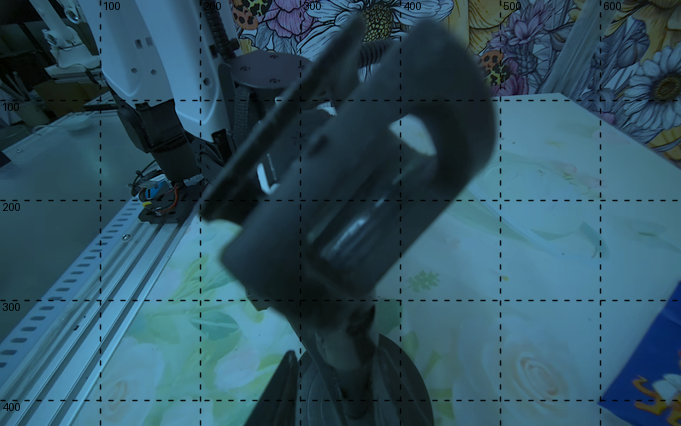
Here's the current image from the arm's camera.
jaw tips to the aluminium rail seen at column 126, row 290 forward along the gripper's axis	15.2 cm
